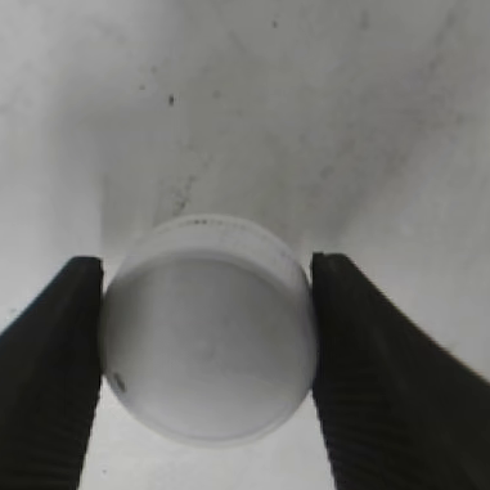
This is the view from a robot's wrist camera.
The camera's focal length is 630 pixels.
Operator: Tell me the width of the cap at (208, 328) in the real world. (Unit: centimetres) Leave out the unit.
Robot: 3.7
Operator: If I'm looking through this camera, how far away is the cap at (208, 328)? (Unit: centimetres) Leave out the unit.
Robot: 10.7
